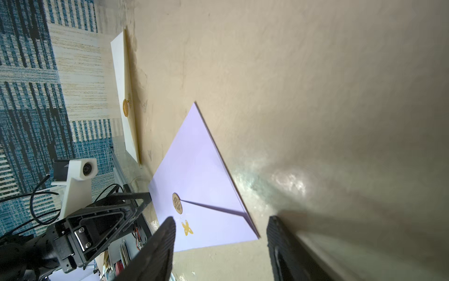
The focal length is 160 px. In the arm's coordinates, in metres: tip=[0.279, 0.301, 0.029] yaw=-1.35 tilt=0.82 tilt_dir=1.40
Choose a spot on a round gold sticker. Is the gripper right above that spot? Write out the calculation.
Round gold sticker: pixel (176, 201)
Spot straight below the gripper: (246, 211)
Error right in the picture ≈ -0.113 m
Error up in the picture ≈ -0.043 m, ignoring height (the point only appears above the landing spot because of the viewpoint)
Picture right, in the arm's axes = (cos(yaw), sin(yaw)) = (cos(-1.35), sin(-1.35)) = (0.219, -0.976)
Picture up, in the arm's axes = (-sin(yaw), cos(yaw)) = (0.976, 0.219)
Move = error right × picture right + error up × picture up = -0.113 × (0.219, -0.976) + (-0.043) × (0.976, 0.219) = (-0.067, 0.101) m
Goal = tip + move = (0.279, 0.301) + (-0.067, 0.101) = (0.212, 0.402) m
Length of the move = √((-0.067)² + 0.101²) = 0.121 m
Lined up (within 0.02 m)? 0.121 ≥ 0.02, so no
